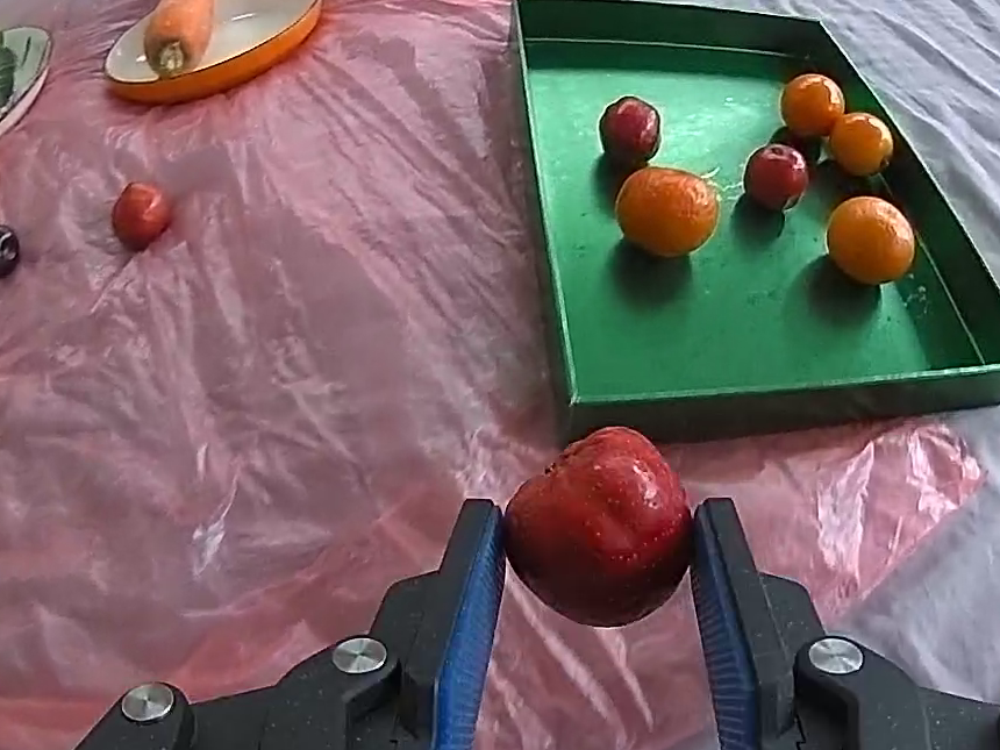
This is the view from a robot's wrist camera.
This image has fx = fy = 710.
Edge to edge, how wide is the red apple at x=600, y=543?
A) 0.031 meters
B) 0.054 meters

A)

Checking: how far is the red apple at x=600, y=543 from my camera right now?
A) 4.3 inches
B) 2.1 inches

A)

